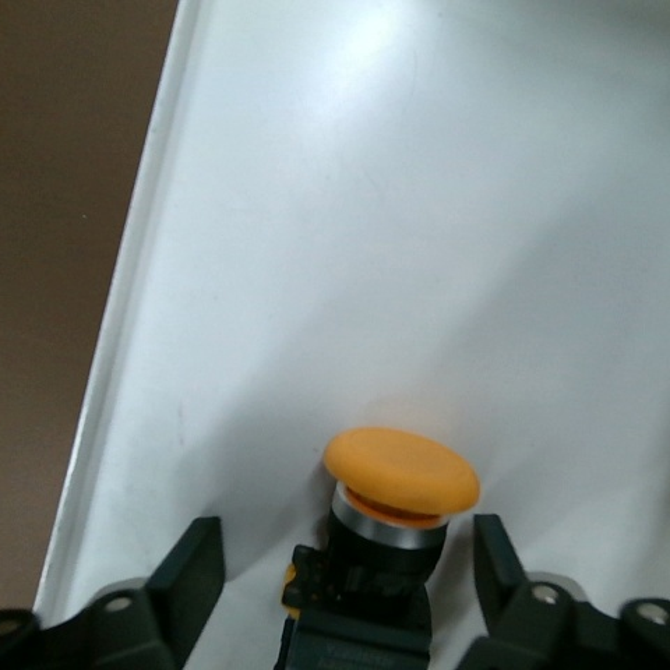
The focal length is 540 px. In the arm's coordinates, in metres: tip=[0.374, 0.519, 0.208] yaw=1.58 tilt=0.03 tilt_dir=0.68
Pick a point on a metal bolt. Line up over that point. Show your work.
Metal bolt: pixel (648, 610)
Spot straight below the gripper: (347, 533)
Gap right in the picture ≈ 0.060 m
Gap up in the picture ≈ 0.015 m (measured parallel to the ground, though from here the point appears below the landing spot)
Picture right, in the arm's axes = (cos(yaw), sin(yaw)) = (cos(1.58), sin(1.58)) = (-0.009, 1.000)
Picture up, in the arm's axes = (-sin(yaw), cos(yaw)) = (-1.000, -0.009)
Move = gap right × picture right + gap up × picture up = 0.060 × (-0.009, 1.000) + 0.015 × (-1.000, -0.009) = (-0.016, 0.060) m
Goal = tip + move = (0.374, 0.519) + (-0.016, 0.060) = (0.358, 0.579) m
Distance to move = √((-0.016)² + 0.060²) = 0.062 m
Lined up before moving (within 0.02 m)? 0.062 ≥ 0.02, so no
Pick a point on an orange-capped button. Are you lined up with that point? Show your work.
Orange-capped button: pixel (394, 468)
Spot straight below the gripper: (347, 533)
Gap right in the picture ≈ 0.013 m
Gap up in the picture ≈ 0.031 m
Picture right, in the arm's axes = (cos(yaw), sin(yaw)) = (cos(1.58), sin(1.58)) = (-0.009, 1.000)
Picture up, in the arm's axes = (-sin(yaw), cos(yaw)) = (-1.000, -0.009)
Move = gap right × picture right + gap up × picture up = 0.013 × (-0.009, 1.000) + 0.031 × (-1.000, -0.009) = (-0.031, 0.013) m
Goal = tip + move = (0.374, 0.519) + (-0.031, 0.013) = (0.343, 0.532) m
Distance to move = √((-0.031)² + 0.013²) = 0.034 m
Lined up (within 0.02 m)? 0.034 ≥ 0.02, so no
